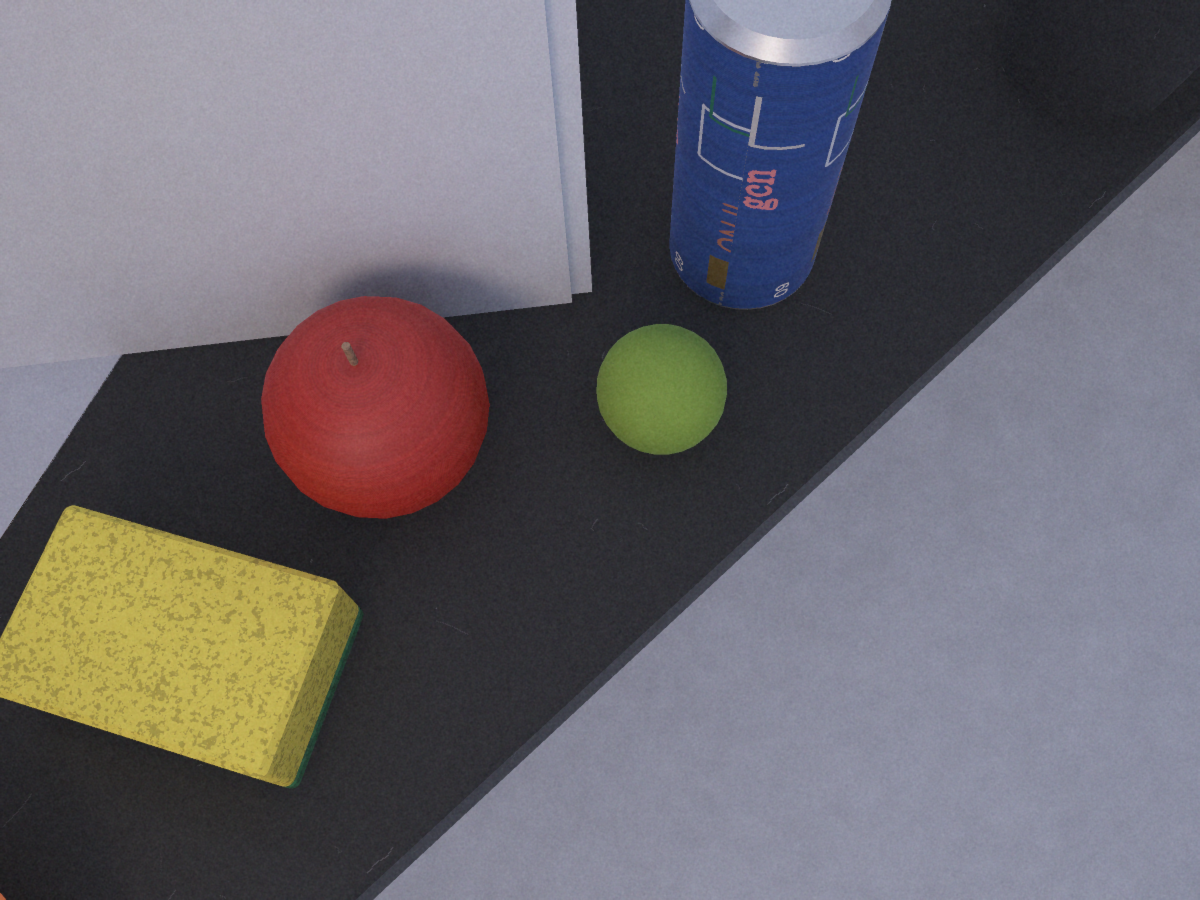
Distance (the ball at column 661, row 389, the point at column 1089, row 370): 94 centimeters
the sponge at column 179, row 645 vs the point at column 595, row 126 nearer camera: the sponge at column 179, row 645
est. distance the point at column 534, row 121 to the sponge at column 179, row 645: 18 centimeters
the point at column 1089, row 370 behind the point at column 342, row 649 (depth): 80 centimeters
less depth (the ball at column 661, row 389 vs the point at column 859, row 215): the ball at column 661, row 389
